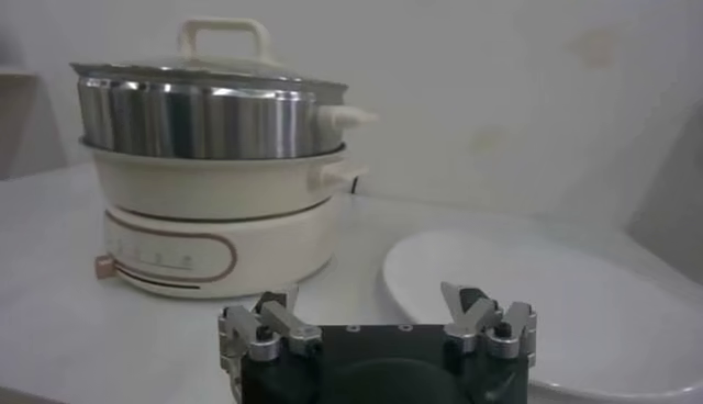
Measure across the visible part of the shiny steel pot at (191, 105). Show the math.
Actual size ≈ 25.1 cm
Edges: (78, 88), (346, 88)
Size in pixels = 346 − 78 = 268 px
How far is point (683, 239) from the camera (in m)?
0.687
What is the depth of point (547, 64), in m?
0.657
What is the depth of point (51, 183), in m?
0.715
